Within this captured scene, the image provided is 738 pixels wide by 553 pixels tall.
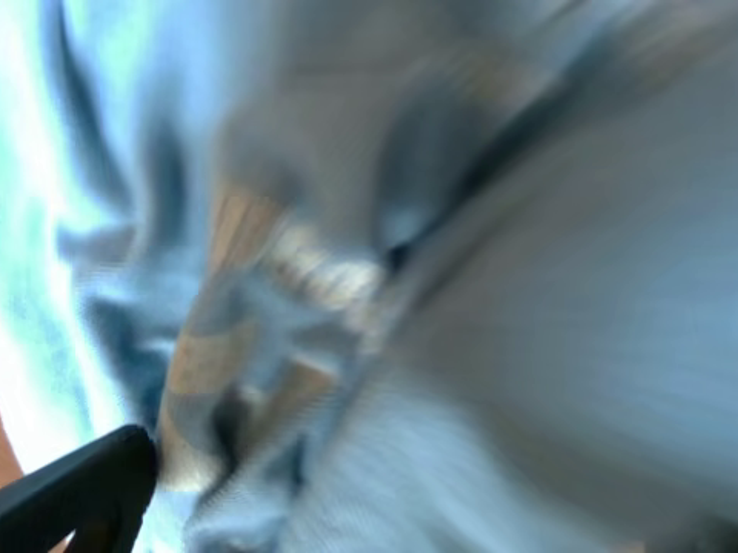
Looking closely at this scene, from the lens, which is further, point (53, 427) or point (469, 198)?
point (53, 427)

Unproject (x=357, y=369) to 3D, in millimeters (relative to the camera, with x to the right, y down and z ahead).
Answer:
(-2, 14, 78)

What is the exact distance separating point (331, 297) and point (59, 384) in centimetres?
8.8

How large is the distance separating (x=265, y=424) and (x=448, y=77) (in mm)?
62

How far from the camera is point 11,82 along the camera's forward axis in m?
0.09

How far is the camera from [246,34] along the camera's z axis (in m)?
0.07

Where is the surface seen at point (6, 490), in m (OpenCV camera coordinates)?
(-0.049, 0.029, 0.069)

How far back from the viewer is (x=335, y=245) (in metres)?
0.07

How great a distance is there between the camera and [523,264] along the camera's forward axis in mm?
64

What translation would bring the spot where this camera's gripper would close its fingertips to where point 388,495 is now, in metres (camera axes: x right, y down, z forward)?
(-0.001, 0.001, -0.017)

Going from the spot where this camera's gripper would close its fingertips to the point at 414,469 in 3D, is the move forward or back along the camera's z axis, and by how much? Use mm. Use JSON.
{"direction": "back", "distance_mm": 19}

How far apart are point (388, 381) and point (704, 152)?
51 millimetres

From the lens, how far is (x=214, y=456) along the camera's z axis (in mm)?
89

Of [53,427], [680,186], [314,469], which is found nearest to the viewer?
[680,186]

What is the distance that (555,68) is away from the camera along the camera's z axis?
0.201 ft

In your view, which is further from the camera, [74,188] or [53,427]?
[53,427]

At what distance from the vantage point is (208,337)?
0.259 ft

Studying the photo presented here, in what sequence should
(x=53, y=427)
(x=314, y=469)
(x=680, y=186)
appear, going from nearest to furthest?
(x=680, y=186) < (x=314, y=469) < (x=53, y=427)

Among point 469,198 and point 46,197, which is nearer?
point 469,198

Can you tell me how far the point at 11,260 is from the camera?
112 millimetres

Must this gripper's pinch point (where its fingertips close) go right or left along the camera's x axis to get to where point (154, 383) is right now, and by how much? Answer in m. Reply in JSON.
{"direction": "left", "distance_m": 0.051}

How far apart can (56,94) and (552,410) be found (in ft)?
0.32

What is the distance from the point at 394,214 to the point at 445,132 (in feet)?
0.04

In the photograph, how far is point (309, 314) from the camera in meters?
0.08

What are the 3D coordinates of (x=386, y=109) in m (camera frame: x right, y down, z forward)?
(0.002, -0.021, 0.064)

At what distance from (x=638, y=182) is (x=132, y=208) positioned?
0.275ft

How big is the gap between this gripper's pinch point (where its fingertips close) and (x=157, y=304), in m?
0.05
